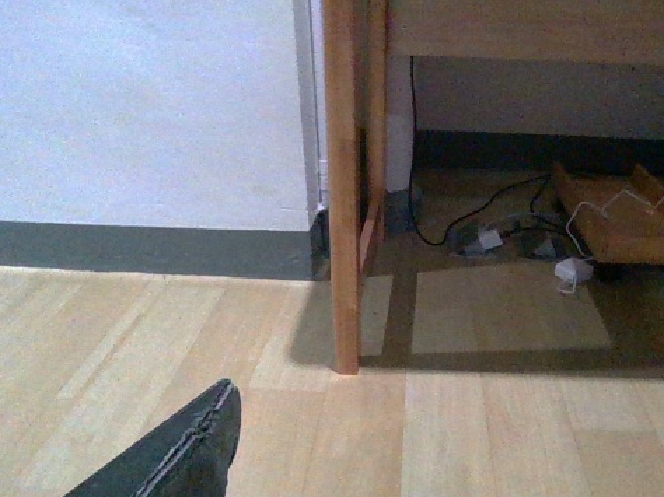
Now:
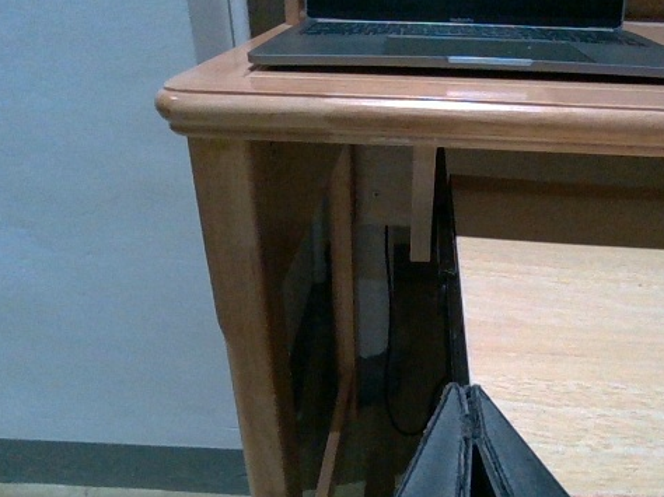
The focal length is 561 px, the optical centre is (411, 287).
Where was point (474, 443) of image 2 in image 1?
on the gripper
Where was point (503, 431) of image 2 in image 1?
on the gripper
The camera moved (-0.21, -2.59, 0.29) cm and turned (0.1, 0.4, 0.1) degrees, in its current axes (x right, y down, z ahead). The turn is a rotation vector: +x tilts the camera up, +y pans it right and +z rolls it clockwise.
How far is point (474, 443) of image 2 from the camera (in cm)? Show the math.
Same point in image 1: it moves with the camera, so can't triangulate
Depth by eye ≈ 8.3 cm
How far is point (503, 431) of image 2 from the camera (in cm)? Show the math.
Same point in image 1: it moves with the camera, so can't triangulate
Depth by eye ≈ 8.5 cm
